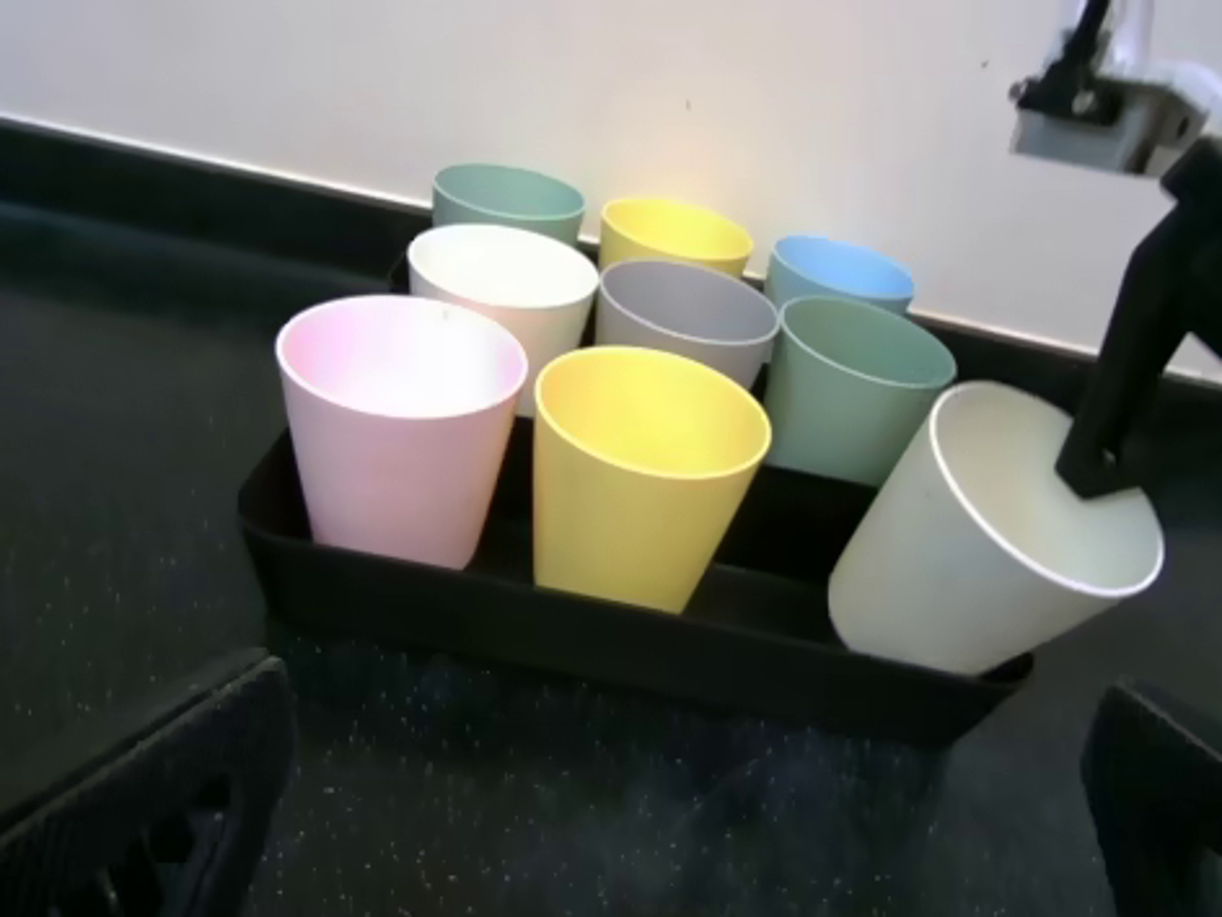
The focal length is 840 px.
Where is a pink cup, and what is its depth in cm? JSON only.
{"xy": [402, 418], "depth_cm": 23.8}
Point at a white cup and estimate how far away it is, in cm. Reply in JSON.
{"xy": [500, 278], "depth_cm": 35.2}
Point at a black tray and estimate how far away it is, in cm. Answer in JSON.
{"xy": [614, 635], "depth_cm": 26.5}
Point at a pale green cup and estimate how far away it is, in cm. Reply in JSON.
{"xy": [860, 382], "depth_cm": 32.9}
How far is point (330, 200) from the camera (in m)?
0.460
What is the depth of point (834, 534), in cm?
34.1
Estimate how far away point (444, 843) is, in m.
0.226
